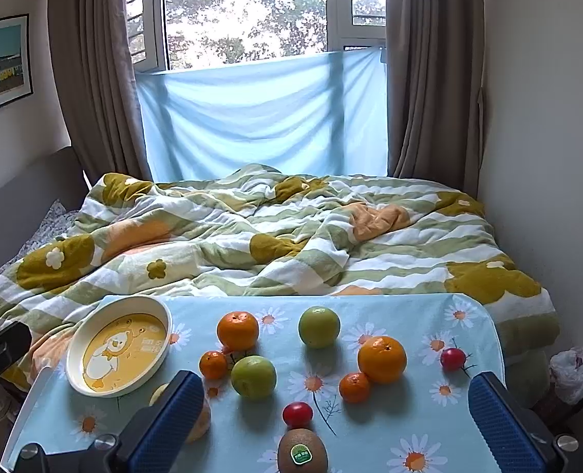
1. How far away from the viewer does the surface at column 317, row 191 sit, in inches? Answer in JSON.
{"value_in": 47.9}
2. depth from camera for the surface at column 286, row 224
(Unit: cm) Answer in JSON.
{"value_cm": 108.8}
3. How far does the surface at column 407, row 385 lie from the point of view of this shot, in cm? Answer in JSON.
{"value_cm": 33.0}
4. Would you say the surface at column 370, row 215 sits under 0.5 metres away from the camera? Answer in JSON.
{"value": false}
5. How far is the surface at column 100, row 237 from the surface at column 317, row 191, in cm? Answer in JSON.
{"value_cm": 82.0}
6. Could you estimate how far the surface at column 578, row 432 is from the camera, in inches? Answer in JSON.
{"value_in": 17.4}
